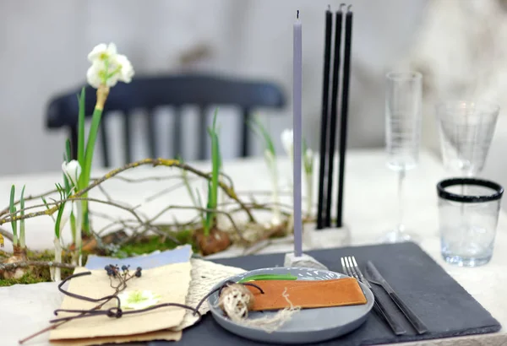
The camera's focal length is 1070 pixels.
1. Is it the case that the gray tapered candle located at (297, 133) lies farther from the camera than the drinking glass located at (403, 135)? True or false?
false
2. Say the depth of the gray ceramic plate. Roughly is fine.
approx. 1.2 m
3. Need depth of the black taper candle located at (324, 117) from the camera. Roughly is fine.
approx. 1.4 m
4. dist the black taper candle located at (324, 117) to the spot at pixel (109, 249)? Roughly is fine.
approx. 0.3 m
5. How far from the gray tapered candle located at (297, 133) is the gray ceramic plate located at (302, 318)? Roughly is fine.
approx. 0.2 m
6. Please tell me the depth of the spot at pixel (483, 229) as seen from the camera. Roughly is fine.
approx. 1.4 m
